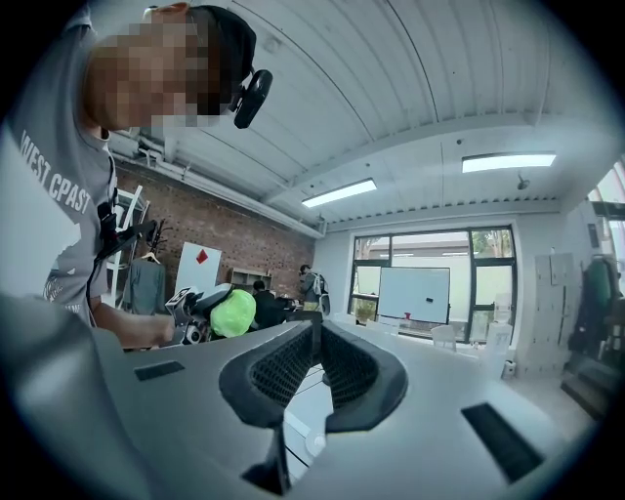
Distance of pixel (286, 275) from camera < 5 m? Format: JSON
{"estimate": true}
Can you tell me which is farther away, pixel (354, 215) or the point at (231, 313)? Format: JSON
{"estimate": "pixel (354, 215)"}
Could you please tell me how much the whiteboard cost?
Sorry, I can't tell from the photo.
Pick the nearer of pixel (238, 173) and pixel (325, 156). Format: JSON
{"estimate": "pixel (325, 156)"}
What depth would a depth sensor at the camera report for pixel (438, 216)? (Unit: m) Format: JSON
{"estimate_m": 2.25}
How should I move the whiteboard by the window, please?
Please hold it by its frame and move it slowly, keeping it clear of the glass.
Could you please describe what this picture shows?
It is a fisheye view of a bright workshop-like room, with a person in a cap and grey shirt standing at the left, black gripper-like parts over a pale surface in front, and a brick wall, a window and a whiteboard behind.
